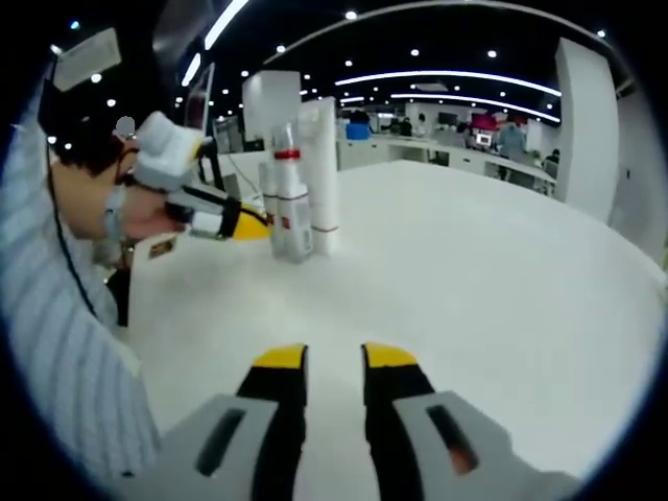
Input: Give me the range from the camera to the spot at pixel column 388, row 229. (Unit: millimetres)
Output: 349 mm
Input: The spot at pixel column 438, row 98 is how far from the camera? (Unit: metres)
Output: 3.986 m
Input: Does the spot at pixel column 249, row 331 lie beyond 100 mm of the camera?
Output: yep
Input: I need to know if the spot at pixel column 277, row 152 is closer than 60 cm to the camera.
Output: yep
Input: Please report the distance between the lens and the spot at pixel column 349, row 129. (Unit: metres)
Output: 2.677 m
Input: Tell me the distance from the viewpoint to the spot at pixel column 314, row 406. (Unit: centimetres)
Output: 12.3 cm
